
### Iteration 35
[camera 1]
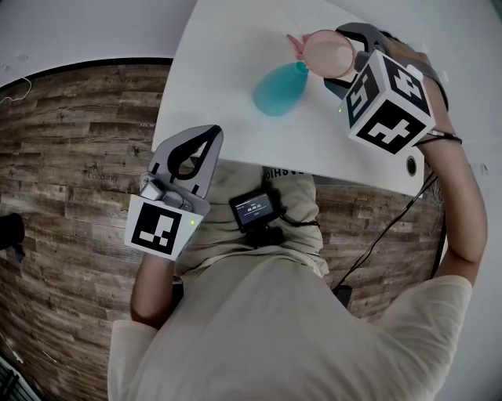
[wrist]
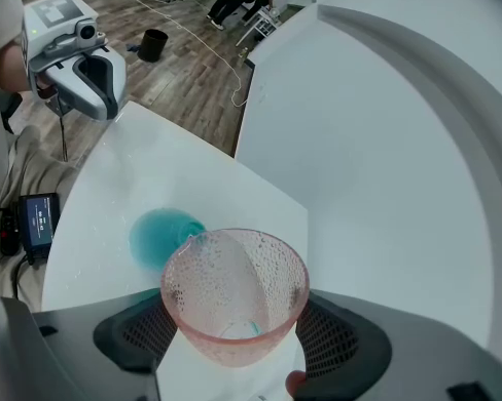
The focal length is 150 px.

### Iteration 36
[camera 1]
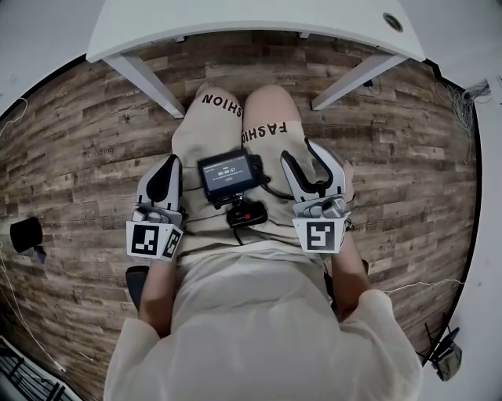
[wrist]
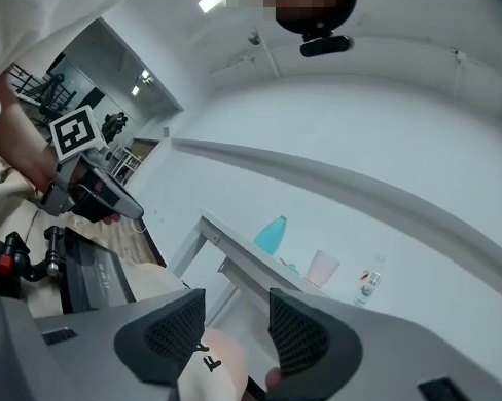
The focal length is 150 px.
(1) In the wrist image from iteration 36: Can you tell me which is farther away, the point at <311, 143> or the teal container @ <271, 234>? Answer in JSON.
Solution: {"value": "point at <311, 143>"}
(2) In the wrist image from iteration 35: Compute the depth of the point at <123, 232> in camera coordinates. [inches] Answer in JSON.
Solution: {"value_in": 7.1}
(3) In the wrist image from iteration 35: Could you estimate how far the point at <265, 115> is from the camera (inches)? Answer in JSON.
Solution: {"value_in": 49.9}
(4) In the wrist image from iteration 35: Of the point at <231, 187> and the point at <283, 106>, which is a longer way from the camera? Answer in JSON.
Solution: {"value": "point at <283, 106>"}
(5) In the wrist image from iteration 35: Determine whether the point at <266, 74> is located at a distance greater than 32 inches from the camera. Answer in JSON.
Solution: {"value": true}
